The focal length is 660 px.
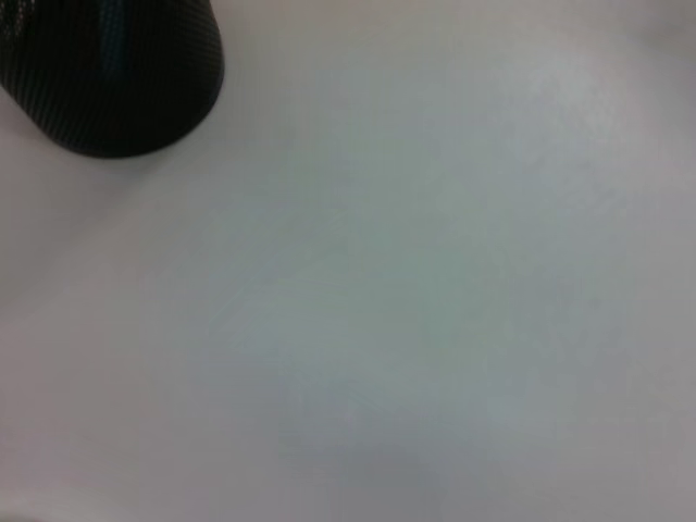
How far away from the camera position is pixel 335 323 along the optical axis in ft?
0.75

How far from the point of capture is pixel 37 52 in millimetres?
191

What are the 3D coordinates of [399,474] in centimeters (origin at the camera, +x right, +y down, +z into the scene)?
(1.9, 6.8, 21.4)

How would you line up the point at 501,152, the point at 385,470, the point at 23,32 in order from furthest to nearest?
the point at 501,152
the point at 385,470
the point at 23,32

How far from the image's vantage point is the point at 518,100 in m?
0.25

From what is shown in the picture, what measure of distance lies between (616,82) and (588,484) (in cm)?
14.8

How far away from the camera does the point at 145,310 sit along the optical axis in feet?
0.75

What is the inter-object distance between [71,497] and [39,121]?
0.13m

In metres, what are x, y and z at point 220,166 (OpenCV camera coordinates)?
(-0.045, -0.036, 0.245)

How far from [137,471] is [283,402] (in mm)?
51

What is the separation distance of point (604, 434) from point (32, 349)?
0.630ft

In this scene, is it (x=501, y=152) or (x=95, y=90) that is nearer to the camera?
(x=95, y=90)

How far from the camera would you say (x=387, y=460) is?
21.6cm

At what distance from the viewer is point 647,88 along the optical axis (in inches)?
9.98

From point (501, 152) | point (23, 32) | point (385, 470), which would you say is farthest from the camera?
point (501, 152)

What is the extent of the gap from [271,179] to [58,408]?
106 millimetres

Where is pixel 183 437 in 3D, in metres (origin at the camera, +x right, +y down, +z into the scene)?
(-0.051, 0.057, 0.218)

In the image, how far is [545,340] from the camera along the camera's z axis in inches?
8.92

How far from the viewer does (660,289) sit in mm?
232

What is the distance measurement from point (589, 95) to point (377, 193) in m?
0.09

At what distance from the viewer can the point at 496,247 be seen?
23.6 cm

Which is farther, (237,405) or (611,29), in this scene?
(611,29)
